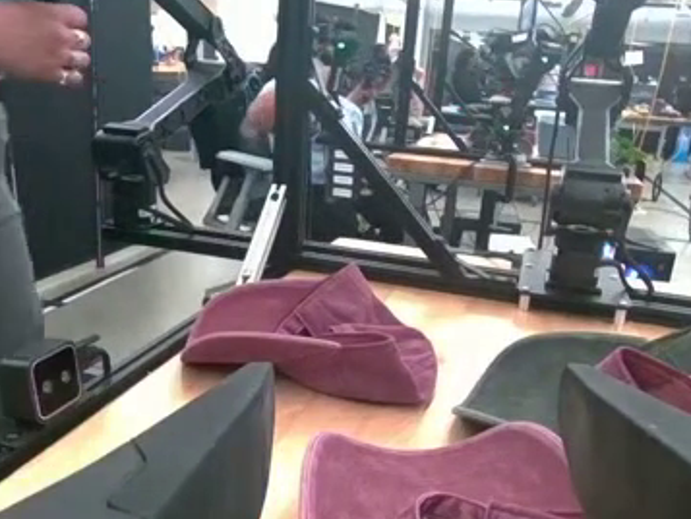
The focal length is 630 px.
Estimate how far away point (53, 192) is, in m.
2.699
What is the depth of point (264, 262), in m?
0.736
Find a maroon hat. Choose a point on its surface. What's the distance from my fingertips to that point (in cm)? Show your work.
Where the fingertips would meet: at (413, 409), depth: about 10.9 cm
Maroon hat: at (291, 308), depth: about 59.8 cm
Ahead = object depth - fingertip depth = 59.8 - 10.9 = 48.9 cm
Right of the fingertips: about -6.9 cm
Down from the fingertips: about -1.2 cm
Distance = sqrt(ahead^2 + right^2 + down^2) = sqrt(48.9^2 + (-6.9)^2 + (-1.2)^2) = 49.4 cm
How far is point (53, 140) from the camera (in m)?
2.627
